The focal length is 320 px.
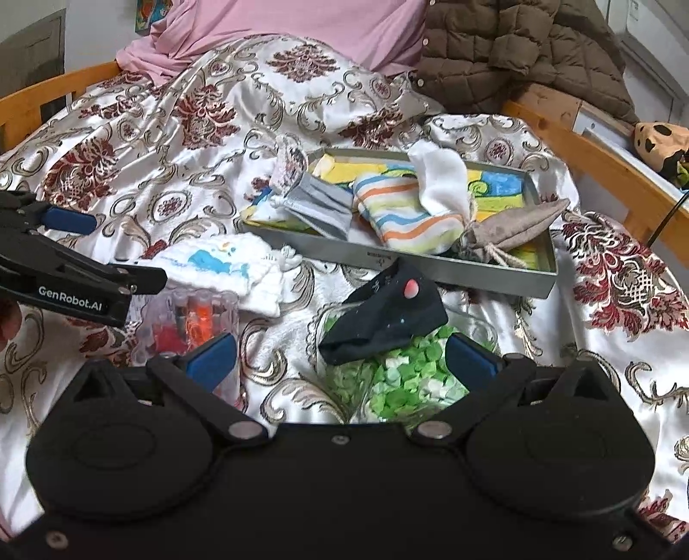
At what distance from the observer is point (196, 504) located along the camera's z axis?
3.8 centimetres

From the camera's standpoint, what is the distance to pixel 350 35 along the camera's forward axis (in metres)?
0.968

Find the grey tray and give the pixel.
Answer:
[431, 265]

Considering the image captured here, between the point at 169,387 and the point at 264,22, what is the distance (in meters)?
1.262

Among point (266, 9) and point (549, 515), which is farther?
point (266, 9)

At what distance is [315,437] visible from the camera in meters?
0.058

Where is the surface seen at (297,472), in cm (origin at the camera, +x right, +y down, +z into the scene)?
(-0.8, 3.3, 4.8)

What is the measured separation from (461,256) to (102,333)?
422 millimetres

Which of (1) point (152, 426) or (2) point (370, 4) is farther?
(2) point (370, 4)

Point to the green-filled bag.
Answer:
(401, 375)

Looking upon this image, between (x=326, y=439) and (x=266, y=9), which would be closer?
(x=326, y=439)

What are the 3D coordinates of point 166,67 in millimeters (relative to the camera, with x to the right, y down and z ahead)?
(-566, -670, 726)

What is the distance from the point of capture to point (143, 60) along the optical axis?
702 mm

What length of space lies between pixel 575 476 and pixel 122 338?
0.320 m

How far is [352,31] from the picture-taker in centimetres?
96.0

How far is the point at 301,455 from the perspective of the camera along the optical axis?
5.3 cm

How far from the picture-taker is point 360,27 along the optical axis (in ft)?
3.138

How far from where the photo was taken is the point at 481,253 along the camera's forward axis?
0.391 metres

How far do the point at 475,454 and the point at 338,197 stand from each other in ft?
1.325
